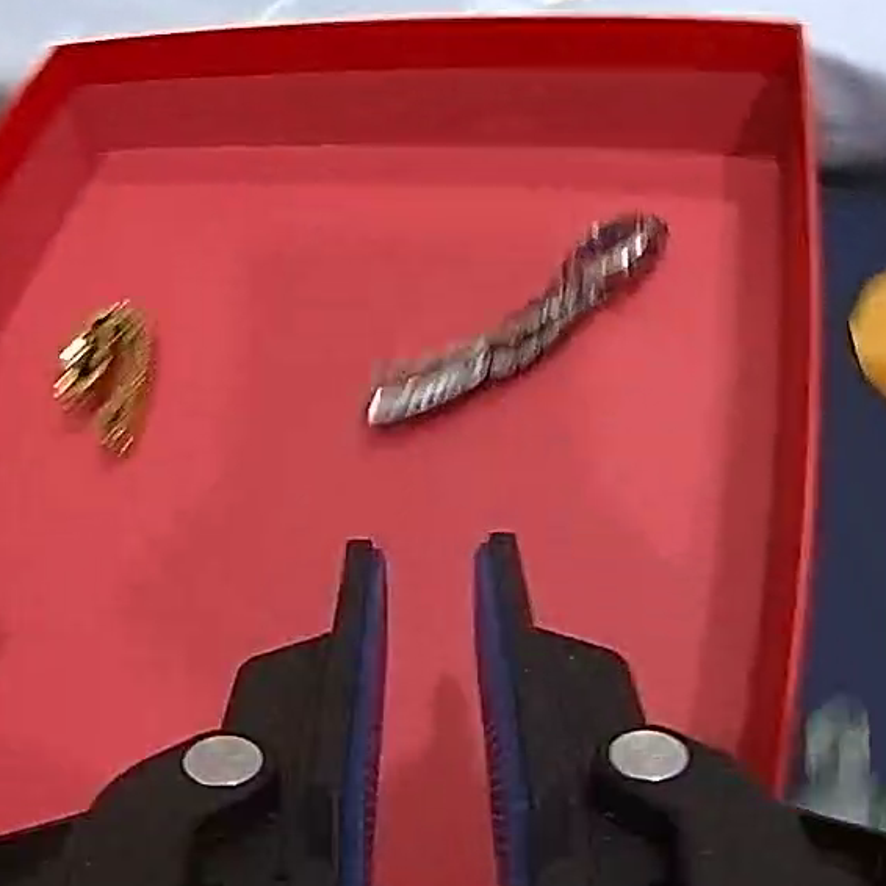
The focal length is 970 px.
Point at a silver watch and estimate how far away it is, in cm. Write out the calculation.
Pixel: (522, 321)
Endpoints: (380, 429), (665, 222)
Span in pixels = sqrt((665 - 380)^2 + (429 - 222)^2) = 352 px
Real span: about 9.1 cm
Distance = focal length * real span / span in pixels = 970 * 9.1 / 352 = 25.1 cm
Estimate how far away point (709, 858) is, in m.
0.063
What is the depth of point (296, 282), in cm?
27.9
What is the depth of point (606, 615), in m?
0.201
